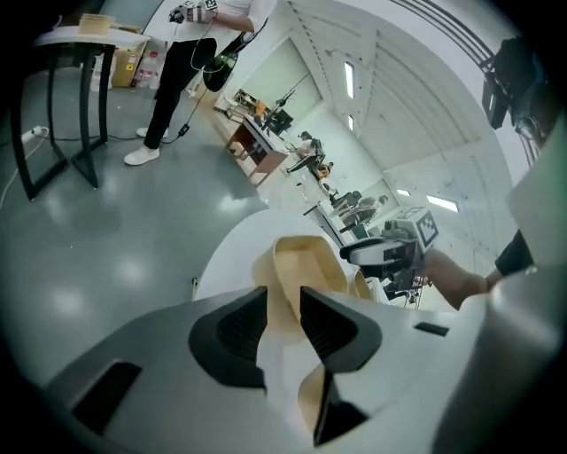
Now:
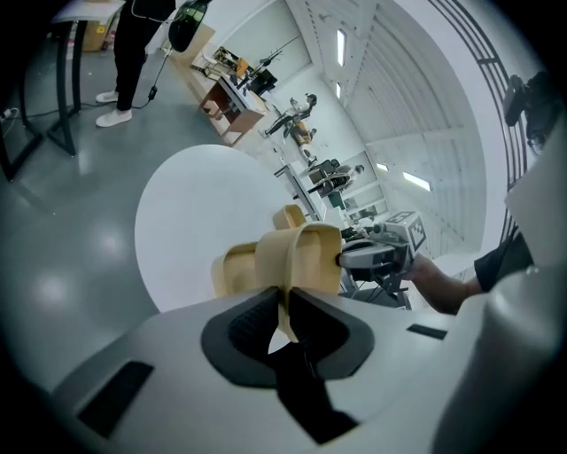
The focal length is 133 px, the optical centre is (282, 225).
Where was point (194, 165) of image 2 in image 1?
[248, 249]
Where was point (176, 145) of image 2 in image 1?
[204, 187]
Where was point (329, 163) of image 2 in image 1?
[350, 195]
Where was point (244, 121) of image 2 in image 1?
[270, 161]
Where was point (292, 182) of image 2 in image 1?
[321, 219]
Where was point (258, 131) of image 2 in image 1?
[280, 170]
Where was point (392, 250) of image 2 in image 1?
moved
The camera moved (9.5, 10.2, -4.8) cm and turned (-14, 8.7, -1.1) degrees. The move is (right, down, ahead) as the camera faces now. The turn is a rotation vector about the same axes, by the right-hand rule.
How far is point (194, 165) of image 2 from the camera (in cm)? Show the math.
Same point in image 1: (248, 249)
Lens distortion: too large to triangulate
Estimated depth ≈ 21.4 cm
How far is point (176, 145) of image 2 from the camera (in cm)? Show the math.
Same point in image 1: (204, 187)
Lens distortion: too large to triangulate
Estimated depth ≈ 80.4 cm
